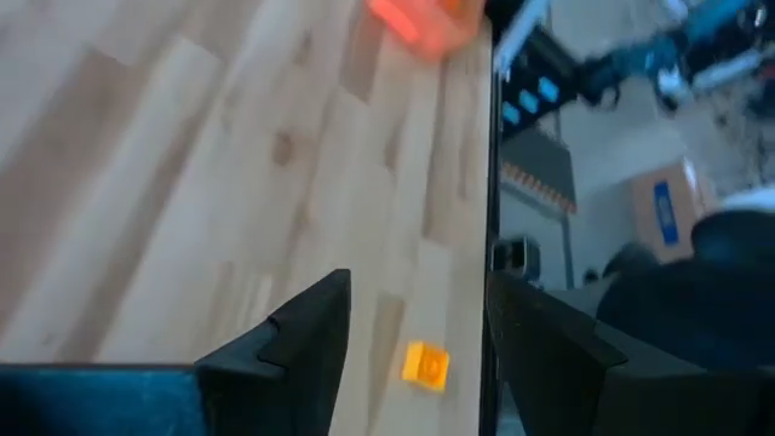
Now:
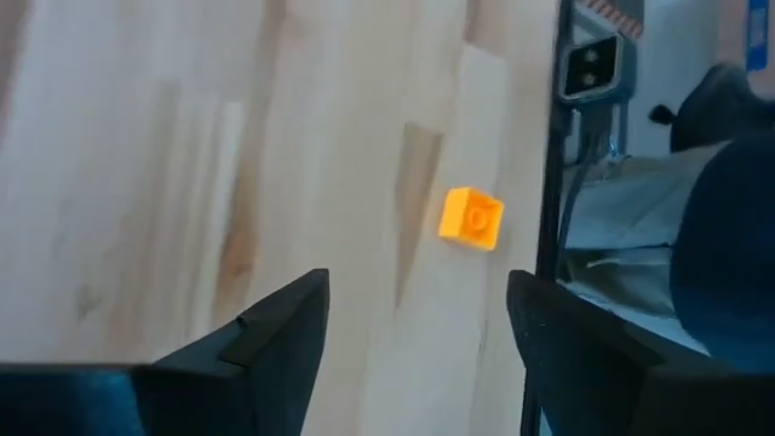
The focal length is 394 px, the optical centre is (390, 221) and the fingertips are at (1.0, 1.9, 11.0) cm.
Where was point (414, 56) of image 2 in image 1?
[386, 246]
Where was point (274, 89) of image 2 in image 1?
[293, 266]
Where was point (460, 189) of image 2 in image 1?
[417, 342]
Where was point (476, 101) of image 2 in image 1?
[429, 277]
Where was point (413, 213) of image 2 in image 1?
[383, 363]
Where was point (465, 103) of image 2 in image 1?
[421, 279]
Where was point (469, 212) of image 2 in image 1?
[424, 361]
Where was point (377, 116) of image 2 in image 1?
[359, 289]
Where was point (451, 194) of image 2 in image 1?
[410, 346]
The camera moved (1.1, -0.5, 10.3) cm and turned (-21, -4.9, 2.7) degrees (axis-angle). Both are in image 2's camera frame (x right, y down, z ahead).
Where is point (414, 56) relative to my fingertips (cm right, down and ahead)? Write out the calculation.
Same point in image 1: (386, 246)
Lens distortion: small
Without the rotation = (386, 246) rotated by (21, 4.9, -2.7) degrees = (418, 97)
Shift in y = 97 − 56 = 41 px
Pixels from centre = 97 − 221 = -124 px
Depth = (focal length × move down − pixels from centre × move ahead) ÷ shift = (394 × (-0.5) − (-124) × 10.3) ÷ 41 = (-197 − (-1277.2)) ÷ 41 = 1080.2 ÷ 41 = 26.3 cm
Right of the camera = (x − centre x) × depth ÷ focal length = (414 − 390) × 26.3 ÷ 394 = 1.6 cm
Down from the camera = (y − centre y) × depth ÷ focal length = (56 − 221) × 26.3 ÷ 394 = -11.0 cm
From the fingertips = (right, down, depth) − fingertips = (1.6, -11.0, 26.3) − (1.0, 1.9, 11.0) = (0.6, -12.9, 15.3) cm
Between the fingers? no
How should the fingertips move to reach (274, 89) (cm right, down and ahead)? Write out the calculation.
Same point in image 1: (293, 266)
Lens distortion: small
Without the rotation = (293, 266) rotated by (21, 4.9, -2.7) degrees = (325, 124)
Shift in x = 325 − 274 = 51 px
Pixels from centre = 325 − 390 = -65 px
Depth = (focal length × move right − pixels from centre × move ahead) ÷ shift = (394 × 1.1 − (-65) × 10.3) ÷ 51 = (433.4 − (-669.5)) ÷ 51 = 1102.9 ÷ 51 = 21.6 cm
Right of the camera = (x − centre x) × depth ÷ focal length = (274 − 390) × 21.6 ÷ 394 = -6.4 cm
Down from the camera = (y − centre y) × depth ÷ focal length = (89 − 221) × 21.6 ÷ 394 = -7.2 cm
From the fingertips = (right, down, depth) − fingertips = (-6.4, -7.2, 21.6) − (1.0, 1.9, 11.0) = (-7.4, -9.1, 10.6) cm
Between the fingers? no
